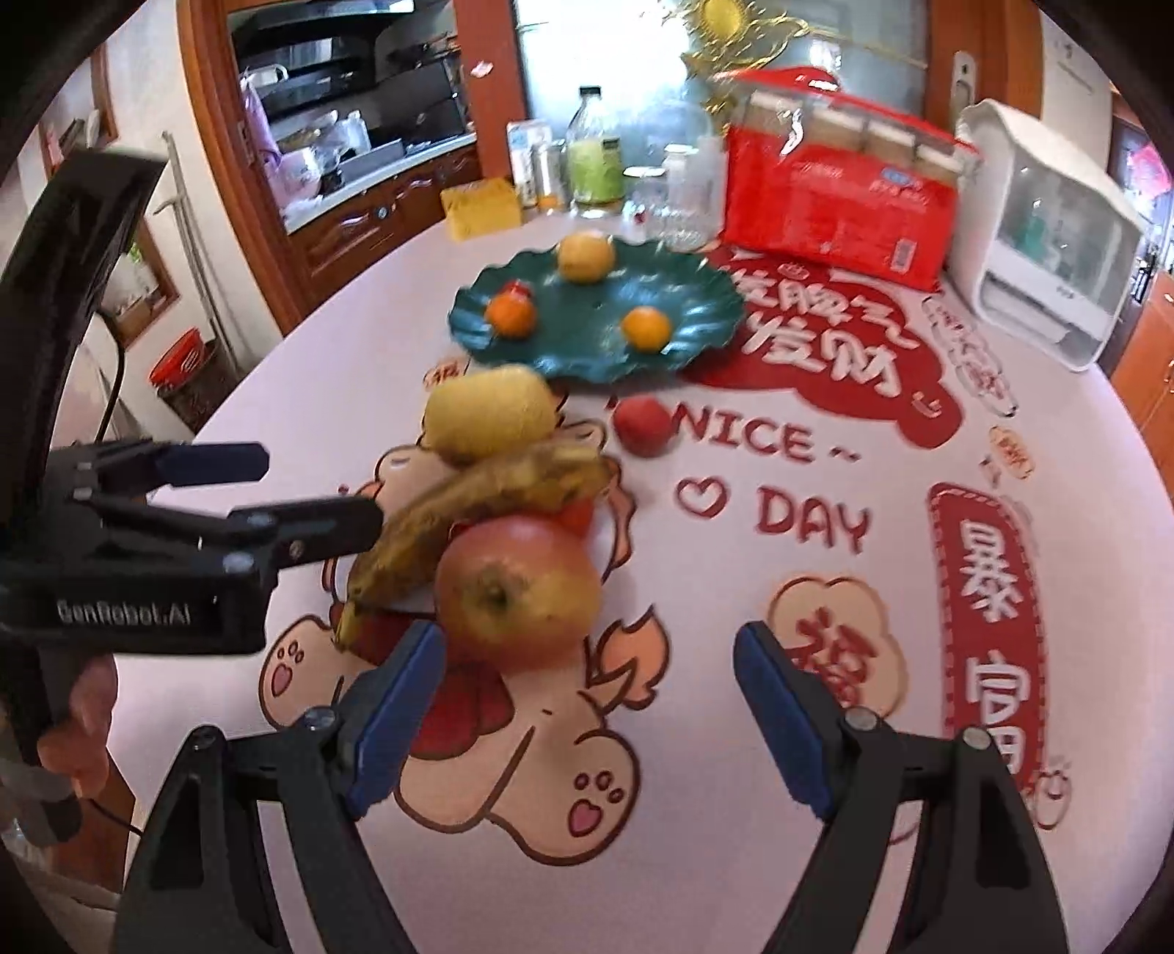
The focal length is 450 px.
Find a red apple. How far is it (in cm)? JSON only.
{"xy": [519, 591], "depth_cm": 15.7}
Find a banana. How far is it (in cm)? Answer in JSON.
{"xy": [544, 478], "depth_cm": 18.5}
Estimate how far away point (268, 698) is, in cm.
18.4
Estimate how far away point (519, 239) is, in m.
0.499
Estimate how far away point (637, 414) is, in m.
0.241
